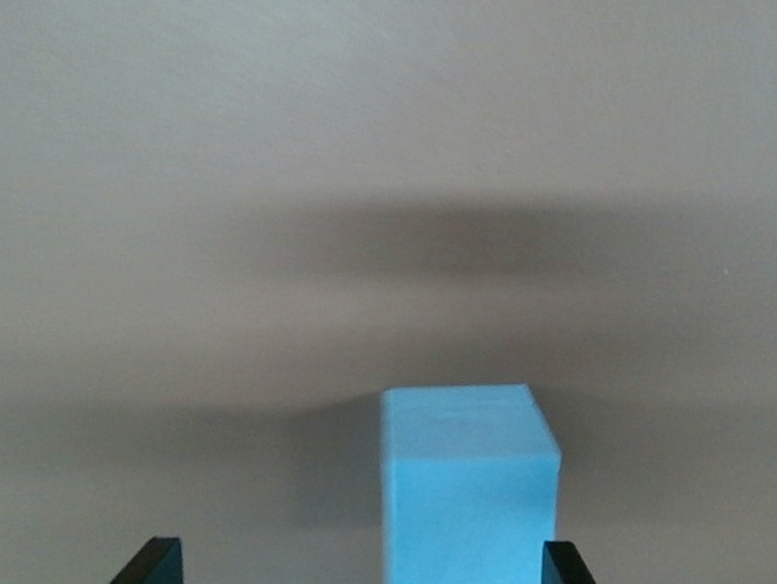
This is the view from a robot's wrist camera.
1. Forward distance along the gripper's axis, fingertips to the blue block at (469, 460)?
0.035 metres
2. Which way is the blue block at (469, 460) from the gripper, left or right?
Right
